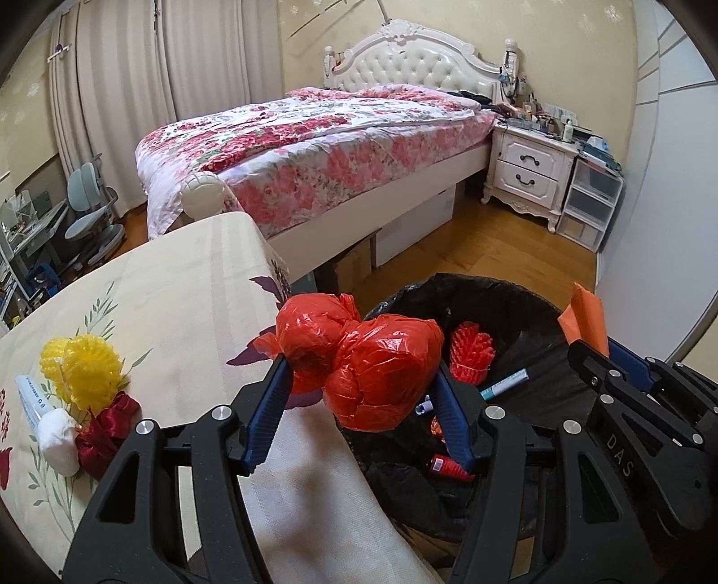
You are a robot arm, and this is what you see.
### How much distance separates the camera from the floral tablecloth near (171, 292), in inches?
Approximately 7.9 in.

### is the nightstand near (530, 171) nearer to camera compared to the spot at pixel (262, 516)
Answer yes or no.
No

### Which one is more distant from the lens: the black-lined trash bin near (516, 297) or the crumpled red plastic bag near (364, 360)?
It's the black-lined trash bin.

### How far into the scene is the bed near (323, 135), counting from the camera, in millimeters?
667 mm, roughly.

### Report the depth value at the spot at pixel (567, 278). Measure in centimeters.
About 110.0 cm from the camera.

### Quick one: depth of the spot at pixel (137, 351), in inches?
Around 6.1 in.

